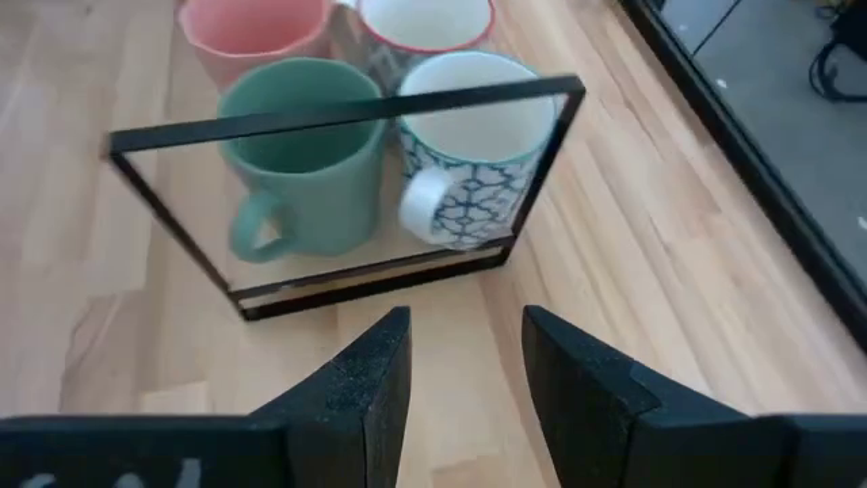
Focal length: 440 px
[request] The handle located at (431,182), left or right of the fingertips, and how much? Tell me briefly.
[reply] Estimate: 0.9cm to the left.
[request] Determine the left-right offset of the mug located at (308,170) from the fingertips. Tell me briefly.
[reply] It's 7.4cm to the left.
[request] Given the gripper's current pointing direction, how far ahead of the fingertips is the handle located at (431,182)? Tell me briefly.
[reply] The handle located at (431,182) is 11.8cm ahead.
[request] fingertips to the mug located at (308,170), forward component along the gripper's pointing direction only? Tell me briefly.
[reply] I'd say 13.3cm.
